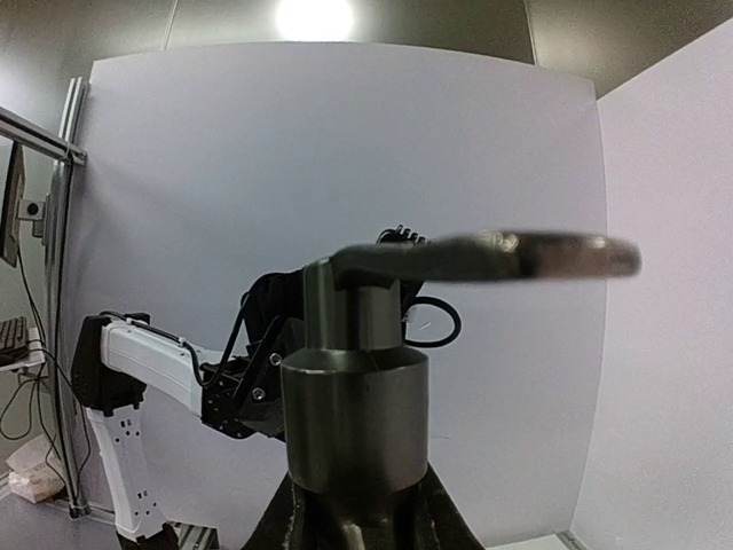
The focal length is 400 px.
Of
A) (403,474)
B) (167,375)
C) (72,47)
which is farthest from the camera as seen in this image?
(72,47)

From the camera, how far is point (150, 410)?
62.4cm

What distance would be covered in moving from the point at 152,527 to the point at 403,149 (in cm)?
70.8

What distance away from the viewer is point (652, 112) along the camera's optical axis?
508 millimetres

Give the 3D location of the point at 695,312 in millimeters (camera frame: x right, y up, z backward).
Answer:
(500, -54, -435)

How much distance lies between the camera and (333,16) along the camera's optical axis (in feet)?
3.23

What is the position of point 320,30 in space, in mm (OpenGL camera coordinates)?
(-109, 702, -980)

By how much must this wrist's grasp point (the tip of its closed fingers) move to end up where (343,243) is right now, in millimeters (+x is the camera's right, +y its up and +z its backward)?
(-27, 103, -545)

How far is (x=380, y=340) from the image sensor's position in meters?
0.07

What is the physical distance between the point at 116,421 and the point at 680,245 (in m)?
0.85

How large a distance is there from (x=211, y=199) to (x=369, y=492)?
25.05 inches

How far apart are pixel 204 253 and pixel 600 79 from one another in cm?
98.8

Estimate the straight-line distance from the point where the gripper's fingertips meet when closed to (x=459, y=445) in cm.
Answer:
63.8

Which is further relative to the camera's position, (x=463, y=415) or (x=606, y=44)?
(x=606, y=44)

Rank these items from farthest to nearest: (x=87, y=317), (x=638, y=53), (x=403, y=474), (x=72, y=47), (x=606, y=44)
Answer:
(x=72, y=47) → (x=606, y=44) → (x=638, y=53) → (x=87, y=317) → (x=403, y=474)

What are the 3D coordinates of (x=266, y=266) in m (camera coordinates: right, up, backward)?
(-0.150, 0.015, -0.633)

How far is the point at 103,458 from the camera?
41.2 cm

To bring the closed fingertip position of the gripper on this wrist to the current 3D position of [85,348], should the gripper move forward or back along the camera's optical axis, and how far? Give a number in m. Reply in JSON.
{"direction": "forward", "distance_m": 0.295}

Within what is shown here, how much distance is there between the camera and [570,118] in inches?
26.19

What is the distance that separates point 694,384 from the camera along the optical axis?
421 mm

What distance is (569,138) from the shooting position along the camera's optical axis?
66.5cm

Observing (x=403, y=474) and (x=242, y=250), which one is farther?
(x=242, y=250)

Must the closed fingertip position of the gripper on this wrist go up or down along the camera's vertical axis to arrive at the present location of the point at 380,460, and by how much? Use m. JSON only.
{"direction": "up", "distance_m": 0.017}

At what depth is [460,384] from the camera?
2.135 ft

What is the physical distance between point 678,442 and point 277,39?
1.29m

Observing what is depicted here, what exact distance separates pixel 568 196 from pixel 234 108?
2.075 ft
